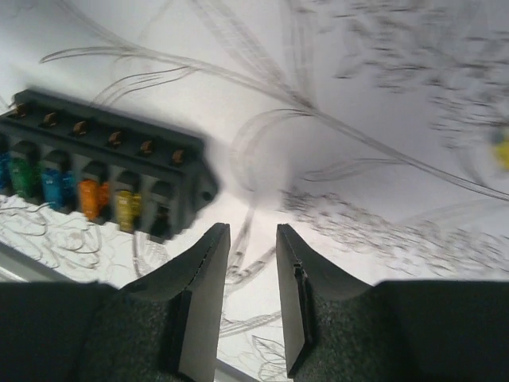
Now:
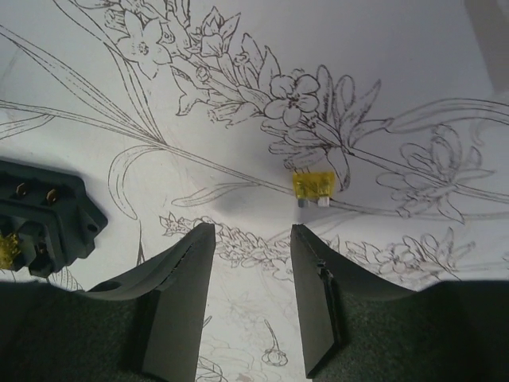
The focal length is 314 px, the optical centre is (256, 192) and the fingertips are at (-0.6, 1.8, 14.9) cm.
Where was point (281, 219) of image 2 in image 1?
[418, 202]
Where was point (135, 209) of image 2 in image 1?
[256, 180]
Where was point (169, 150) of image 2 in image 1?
[317, 117]
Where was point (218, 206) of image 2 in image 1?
[350, 183]
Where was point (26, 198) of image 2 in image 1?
[152, 157]
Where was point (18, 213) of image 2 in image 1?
[147, 172]
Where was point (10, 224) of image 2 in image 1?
[140, 182]
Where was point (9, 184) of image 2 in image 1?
[134, 140]
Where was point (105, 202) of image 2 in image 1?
[223, 169]
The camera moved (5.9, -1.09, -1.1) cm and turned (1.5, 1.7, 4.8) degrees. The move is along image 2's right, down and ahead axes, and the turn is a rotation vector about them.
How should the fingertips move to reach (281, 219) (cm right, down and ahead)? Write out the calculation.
Same point in image 1: (418, 202)
Lens distortion: small
Without the rotation = (418, 202) rotated by (-1.5, -1.7, -4.8) degrees = (407, 197)
Parallax in x = 407 - 281 = 126 px
Pixels from centre = 407 - 256 = 151 px
Depth = (focal length · move right - pixels from centre · move ahead) / parallax = (314 · 5.9 - 151 · (-1.1)) / 126 = (1852.6 - (-166.1)) / 126 = 2018.7 / 126 = 16.0 cm
Right of the camera = (x - centre x) · depth / focal length = (281 - 256) · 16.0 / 314 = 1.3 cm
Down from the camera = (y - centre y) · depth / focal length = (219 - 192) · 16.0 / 314 = 1.4 cm
From the fingertips = (right, down, depth) - fingertips = (1.3, 1.4, 16.0) - (-0.6, 1.8, 14.9) = (1.9, -0.4, 1.1) cm
Between the fingers? maybe
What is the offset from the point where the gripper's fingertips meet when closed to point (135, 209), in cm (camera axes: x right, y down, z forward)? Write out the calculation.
Same point in image 1: (256, 180)
Lens distortion: small
Without the rotation = (256, 180) rotated by (-1.5, -1.7, -4.8) degrees = (246, 189)
Parallax in x = 246 - 135 = 111 px
Pixels from centre = 246 - 256 = -10 px
Depth = (focal length · move right - pixels from centre · move ahead) / parallax = (314 · 5.9 - (-10) · (-1.1)) / 111 = (1852.6 - 11) / 111 = 1841.6 / 111 = 16.6 cm
Right of the camera = (x - centre x) · depth / focal length = (135 - 256) · 16.6 / 314 = -6.4 cm
Down from the camera = (y - centre y) · depth / focal length = (209 - 192) · 16.6 / 314 = 0.9 cm
From the fingertips = (right, down, depth) - fingertips = (-6.4, 0.9, 16.6) - (-0.6, 1.8, 14.9) = (-5.8, -0.9, 1.7) cm
Between the fingers? no
